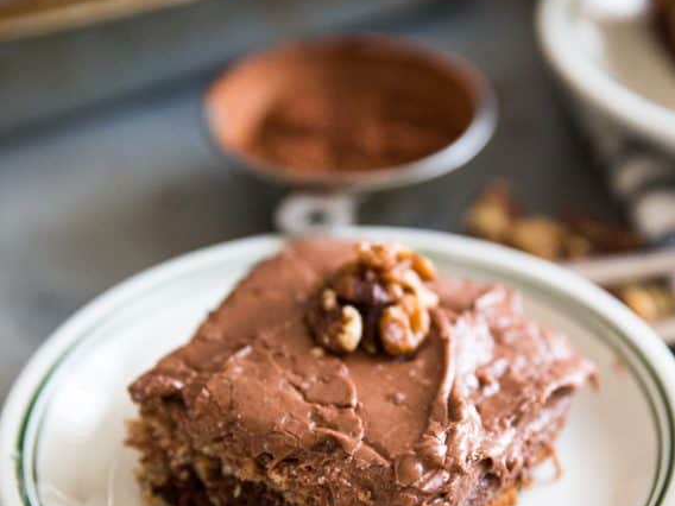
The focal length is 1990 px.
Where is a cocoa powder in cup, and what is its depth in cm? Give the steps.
Location: (342, 106)
Edges: (212, 111), (472, 99)
Size in the image = √((472 - 212)² + (111 - 99)²) = 260 px
Actual size ≈ 6.9 cm
Distance from the camera = focal length · actual size / size in the image = 1990 · 6.9 / 260 = 52.8 cm
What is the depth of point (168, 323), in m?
0.448
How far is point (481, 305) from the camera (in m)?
0.416
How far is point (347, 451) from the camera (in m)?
0.380
